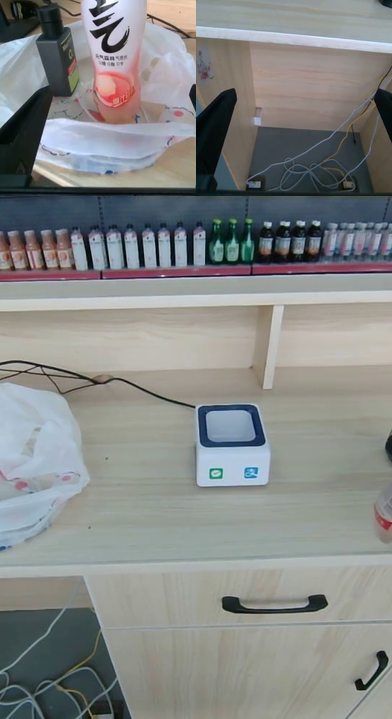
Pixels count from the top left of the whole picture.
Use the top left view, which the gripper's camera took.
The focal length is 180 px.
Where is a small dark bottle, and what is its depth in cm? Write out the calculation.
Pixel: (59, 54)
Endpoints: (39, 54), (74, 47)
Size in pixels = √((74 − 39)² + (54 − 47)²) = 36 px
Actual size ≈ 5.4 cm
Depth = focal length × actual size ÷ size in pixels = 180 × 5.4 ÷ 36 = 27.0 cm
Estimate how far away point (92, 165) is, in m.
0.198
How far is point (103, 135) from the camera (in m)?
0.175
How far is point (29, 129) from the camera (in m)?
0.085
